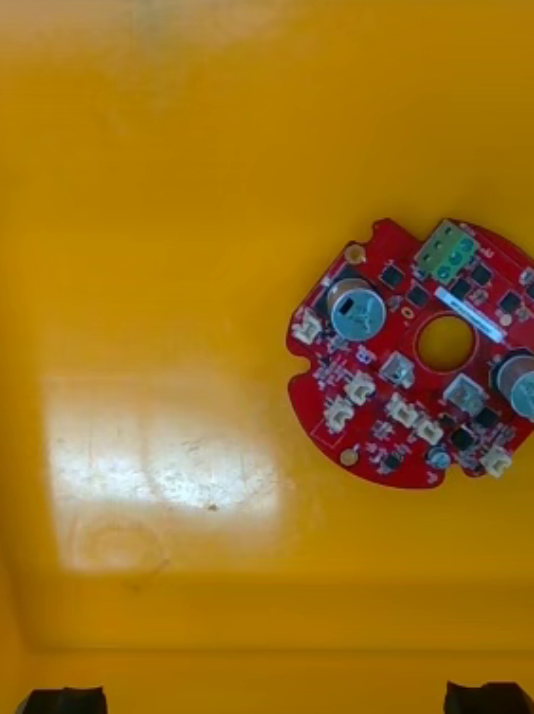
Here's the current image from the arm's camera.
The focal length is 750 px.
Q: How far is the yellow bin near (72, 152) to the spot at pixel (264, 368)?
1. 9.3 cm
2. 13.2 cm
3. 26.5 cm
4. 18.7 cm
A: 1
Q: Which of the spot at pixel (93, 415) and the spot at pixel (383, 294) is at the front, depth-wise?
1. the spot at pixel (93, 415)
2. the spot at pixel (383, 294)
A: 2
Q: How far back from the lens is the yellow bin near (72, 152)?
1. 22.7 cm
2. 10.8 cm
3. 15.6 cm
A: 1
Q: Tell me the distance between the camera and the spot at pixel (269, 52).
1. 21.0 cm
2. 32.9 cm
A: 1
